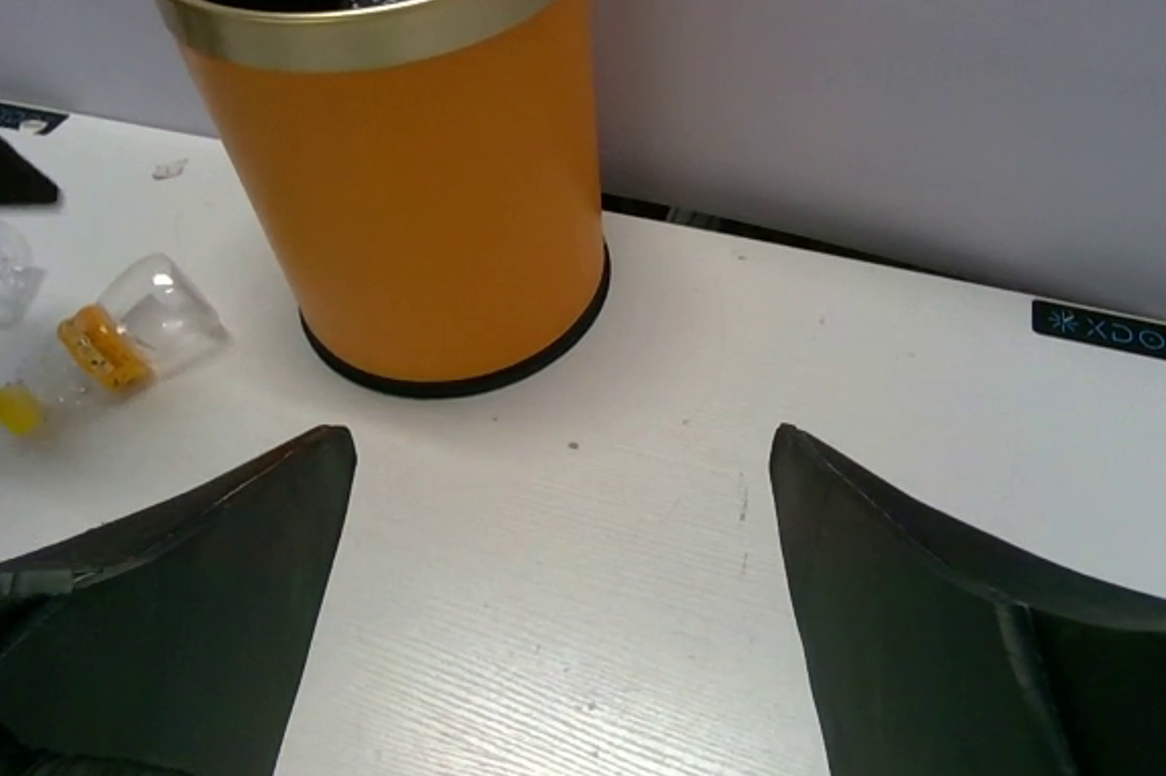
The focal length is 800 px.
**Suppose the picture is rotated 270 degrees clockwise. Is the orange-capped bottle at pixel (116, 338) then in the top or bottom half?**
bottom

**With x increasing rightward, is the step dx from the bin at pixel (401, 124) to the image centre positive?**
yes

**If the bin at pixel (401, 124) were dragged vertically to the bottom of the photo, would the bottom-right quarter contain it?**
no

